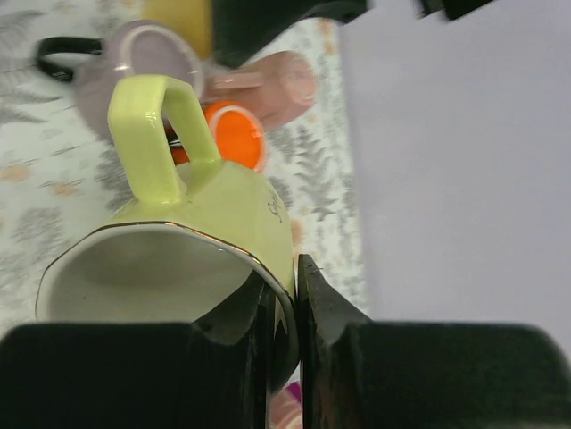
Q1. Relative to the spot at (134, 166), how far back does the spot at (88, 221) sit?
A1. About 21.1 centimetres further away.

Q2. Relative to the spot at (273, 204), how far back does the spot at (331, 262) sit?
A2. About 42.1 centimetres further away.

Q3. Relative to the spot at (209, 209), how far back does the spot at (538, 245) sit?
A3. About 37.1 centimetres further away.

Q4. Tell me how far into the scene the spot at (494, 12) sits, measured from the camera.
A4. Roughly 49.4 centimetres from the viewpoint.

